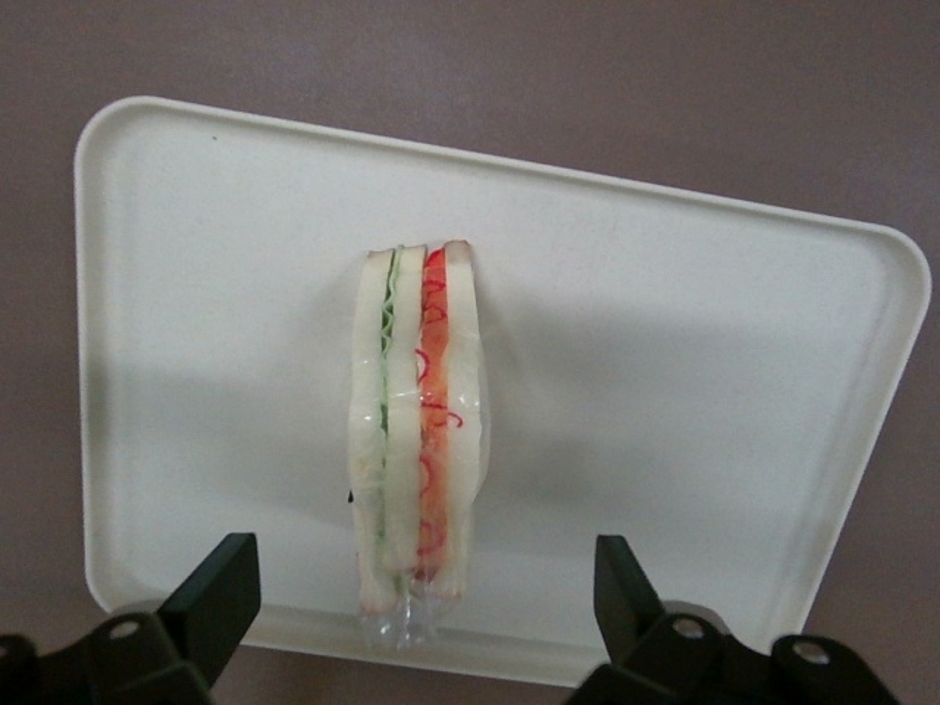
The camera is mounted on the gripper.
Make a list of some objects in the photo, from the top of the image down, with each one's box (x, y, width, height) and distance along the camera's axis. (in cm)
white tray: [75, 98, 855, 586]; 27.7 cm
wrapped sandwich: [348, 241, 140, 407]; 19.5 cm

